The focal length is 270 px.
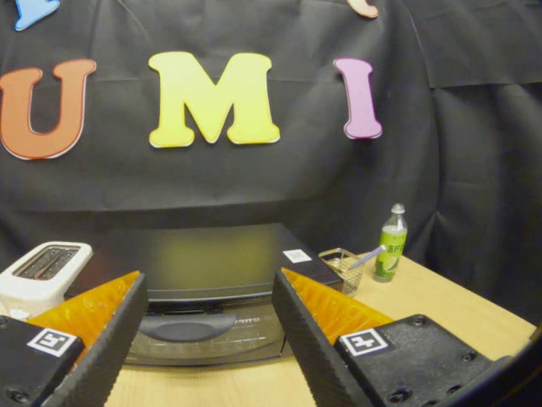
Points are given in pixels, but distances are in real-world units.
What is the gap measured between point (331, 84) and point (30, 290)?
0.88 m

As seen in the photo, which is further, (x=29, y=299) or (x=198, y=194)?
(x=198, y=194)

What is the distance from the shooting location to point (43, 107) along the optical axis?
44.3 cm

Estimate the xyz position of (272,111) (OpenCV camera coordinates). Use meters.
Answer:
(0.012, -0.277, 0.675)

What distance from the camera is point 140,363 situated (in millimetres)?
278

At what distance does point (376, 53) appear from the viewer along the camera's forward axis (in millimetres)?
755

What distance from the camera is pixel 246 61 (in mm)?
646

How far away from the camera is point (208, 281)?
28.0cm

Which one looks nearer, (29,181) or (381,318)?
(381,318)

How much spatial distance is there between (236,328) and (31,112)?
0.71 meters

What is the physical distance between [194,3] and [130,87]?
37.8 centimetres

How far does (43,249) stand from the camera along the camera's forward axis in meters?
0.34

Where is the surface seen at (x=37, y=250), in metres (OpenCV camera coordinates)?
(-0.392, 0.109, 0.328)

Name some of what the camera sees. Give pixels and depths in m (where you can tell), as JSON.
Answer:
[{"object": "toaster oven", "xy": [207, 276], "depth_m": 0.293}, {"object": "clear container", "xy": [342, 266]}, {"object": "green bottle", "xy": [391, 244], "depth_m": 0.534}]

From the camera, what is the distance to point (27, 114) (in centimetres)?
42.5

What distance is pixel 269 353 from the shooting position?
1.043 feet

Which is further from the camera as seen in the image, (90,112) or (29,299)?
(90,112)

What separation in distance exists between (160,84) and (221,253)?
51.0cm
